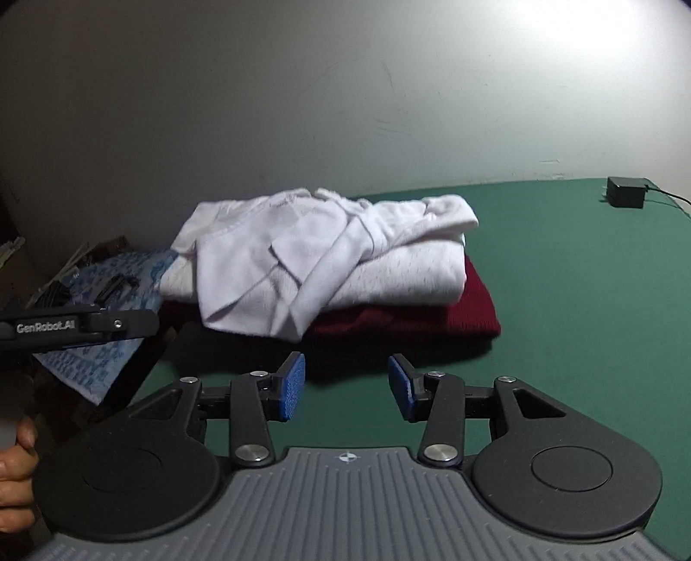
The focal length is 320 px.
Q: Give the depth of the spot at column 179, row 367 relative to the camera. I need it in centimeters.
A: 31 cm
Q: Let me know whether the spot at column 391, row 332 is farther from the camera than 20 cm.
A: Yes
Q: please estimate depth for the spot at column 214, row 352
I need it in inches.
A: 13 in
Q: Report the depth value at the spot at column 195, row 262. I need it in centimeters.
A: 30 cm
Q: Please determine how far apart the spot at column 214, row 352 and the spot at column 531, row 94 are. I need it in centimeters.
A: 68 cm
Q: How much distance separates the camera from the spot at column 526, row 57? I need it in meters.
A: 0.42 m
